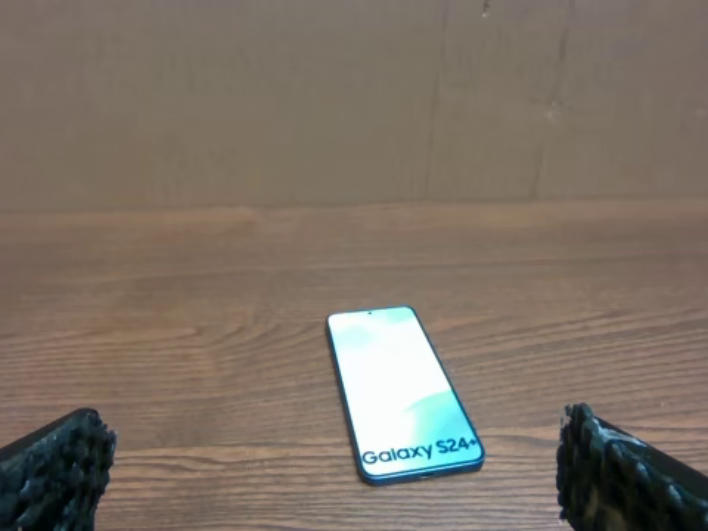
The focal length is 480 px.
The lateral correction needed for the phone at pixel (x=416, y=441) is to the right.
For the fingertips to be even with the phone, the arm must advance 0.141 metres.
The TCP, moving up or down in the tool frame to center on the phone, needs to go 0.149 metres down.
